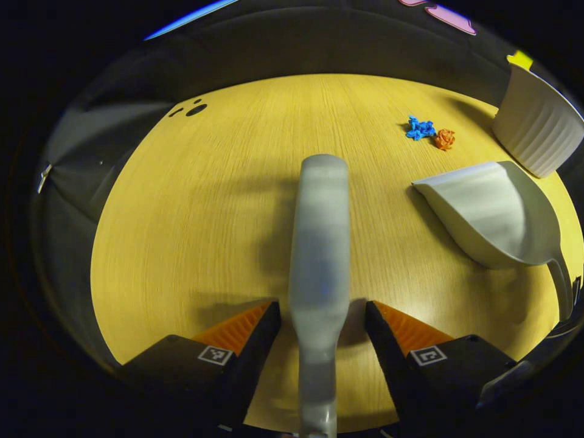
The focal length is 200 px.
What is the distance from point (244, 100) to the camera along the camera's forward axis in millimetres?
310

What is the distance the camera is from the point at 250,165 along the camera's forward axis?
214 millimetres

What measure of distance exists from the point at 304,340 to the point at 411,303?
9.5 cm

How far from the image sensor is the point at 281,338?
0.127 meters

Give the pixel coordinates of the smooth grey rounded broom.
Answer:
(319, 243)

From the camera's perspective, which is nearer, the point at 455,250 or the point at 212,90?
the point at 455,250

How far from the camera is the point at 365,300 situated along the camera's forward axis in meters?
0.131

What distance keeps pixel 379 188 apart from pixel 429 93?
385mm

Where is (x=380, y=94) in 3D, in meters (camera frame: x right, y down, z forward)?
(0.155, -0.271, 0.269)

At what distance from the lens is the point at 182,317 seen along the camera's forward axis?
14.3 centimetres

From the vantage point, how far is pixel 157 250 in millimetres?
182

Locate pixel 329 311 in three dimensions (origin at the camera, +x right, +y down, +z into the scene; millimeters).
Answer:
(19, 56, 92)

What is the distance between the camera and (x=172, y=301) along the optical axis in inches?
6.00

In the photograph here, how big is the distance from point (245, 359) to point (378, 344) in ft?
0.256

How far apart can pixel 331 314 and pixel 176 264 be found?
16.2cm

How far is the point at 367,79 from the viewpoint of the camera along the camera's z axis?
0.310 meters

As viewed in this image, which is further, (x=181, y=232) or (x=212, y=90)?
(x=212, y=90)

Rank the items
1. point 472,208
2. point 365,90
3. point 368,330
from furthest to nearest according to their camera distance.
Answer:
point 365,90 > point 472,208 > point 368,330
